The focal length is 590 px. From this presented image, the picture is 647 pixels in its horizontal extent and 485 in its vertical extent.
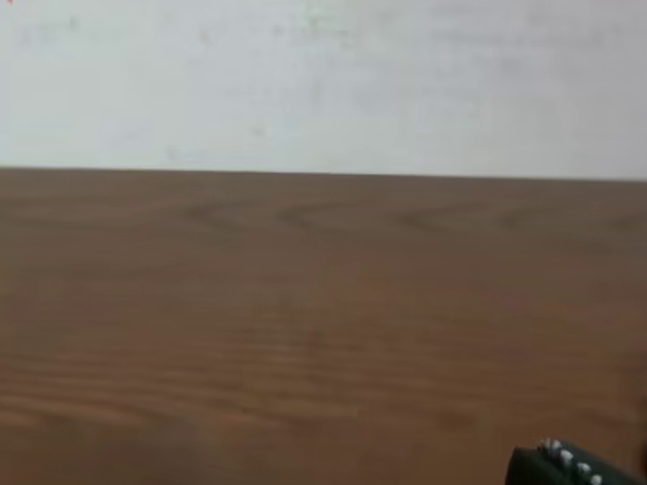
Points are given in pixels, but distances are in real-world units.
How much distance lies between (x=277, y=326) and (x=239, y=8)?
304 mm

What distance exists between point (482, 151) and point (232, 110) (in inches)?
10.21

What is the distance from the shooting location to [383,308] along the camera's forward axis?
42.1 centimetres

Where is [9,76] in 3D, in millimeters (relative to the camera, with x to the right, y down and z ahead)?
(-297, -158, 524)

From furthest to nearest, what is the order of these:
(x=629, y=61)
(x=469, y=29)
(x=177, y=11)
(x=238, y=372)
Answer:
1. (x=629, y=61)
2. (x=469, y=29)
3. (x=177, y=11)
4. (x=238, y=372)

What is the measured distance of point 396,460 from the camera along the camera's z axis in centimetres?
30.3

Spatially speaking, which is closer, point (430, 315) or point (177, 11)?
point (430, 315)

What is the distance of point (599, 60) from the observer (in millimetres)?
599

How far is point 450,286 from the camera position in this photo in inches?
17.84

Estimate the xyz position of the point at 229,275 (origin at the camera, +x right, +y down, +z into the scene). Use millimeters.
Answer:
(-72, 25, 435)

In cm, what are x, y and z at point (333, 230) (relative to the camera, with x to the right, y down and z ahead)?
(0.7, -1.0, 51.3)

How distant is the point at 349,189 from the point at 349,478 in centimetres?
34.7

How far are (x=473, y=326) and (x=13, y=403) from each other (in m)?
0.297

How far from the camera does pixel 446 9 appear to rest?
1.820 ft

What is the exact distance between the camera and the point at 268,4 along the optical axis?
20.85 inches

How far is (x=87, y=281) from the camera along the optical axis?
0.411m

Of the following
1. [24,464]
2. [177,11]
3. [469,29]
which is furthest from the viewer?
[469,29]

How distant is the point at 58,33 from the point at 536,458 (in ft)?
1.812

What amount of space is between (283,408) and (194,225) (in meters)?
0.222

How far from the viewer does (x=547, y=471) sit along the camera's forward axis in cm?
8.6

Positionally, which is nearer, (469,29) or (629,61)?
(469,29)

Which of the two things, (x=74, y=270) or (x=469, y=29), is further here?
(x=469, y=29)

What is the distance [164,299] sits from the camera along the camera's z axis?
402 mm
